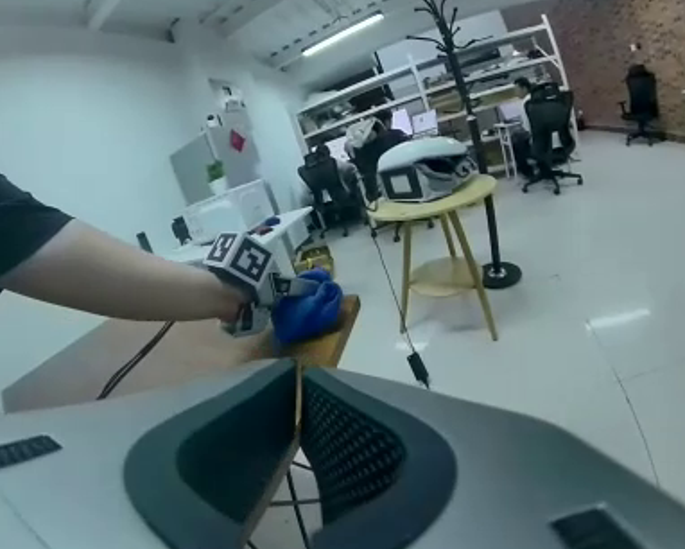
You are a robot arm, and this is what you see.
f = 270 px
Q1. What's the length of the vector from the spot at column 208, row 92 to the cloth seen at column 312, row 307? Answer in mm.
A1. 2583 mm.

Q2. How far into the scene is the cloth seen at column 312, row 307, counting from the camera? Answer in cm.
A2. 44.9 cm.

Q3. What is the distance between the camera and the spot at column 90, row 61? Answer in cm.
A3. 109.3 cm.

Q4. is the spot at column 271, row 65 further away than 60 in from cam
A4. Yes.

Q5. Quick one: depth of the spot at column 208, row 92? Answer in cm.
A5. 196.8 cm.

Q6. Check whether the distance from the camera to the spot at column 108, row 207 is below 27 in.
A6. No.

